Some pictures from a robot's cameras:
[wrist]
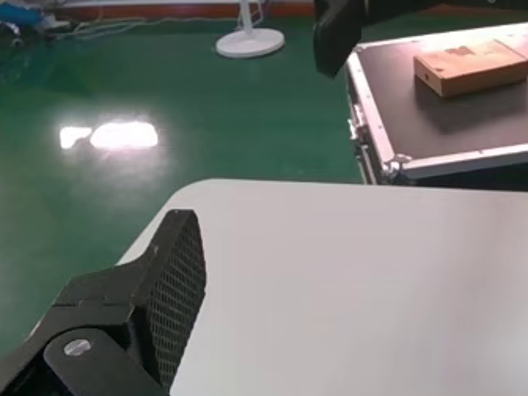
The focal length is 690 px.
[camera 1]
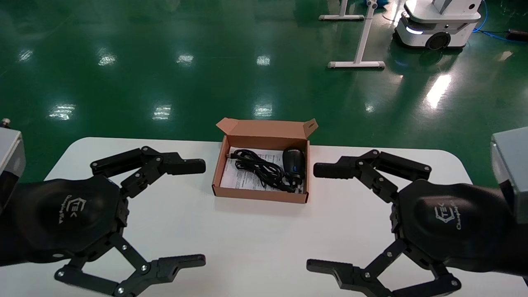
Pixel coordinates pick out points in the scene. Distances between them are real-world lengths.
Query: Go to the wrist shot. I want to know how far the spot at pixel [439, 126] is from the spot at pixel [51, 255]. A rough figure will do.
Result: 4 feet
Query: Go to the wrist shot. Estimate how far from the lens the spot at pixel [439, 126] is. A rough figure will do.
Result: 5 feet
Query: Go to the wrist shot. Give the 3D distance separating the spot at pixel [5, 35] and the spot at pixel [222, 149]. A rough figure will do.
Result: 6 feet
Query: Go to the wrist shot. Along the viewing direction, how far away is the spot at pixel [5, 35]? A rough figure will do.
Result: 13 feet
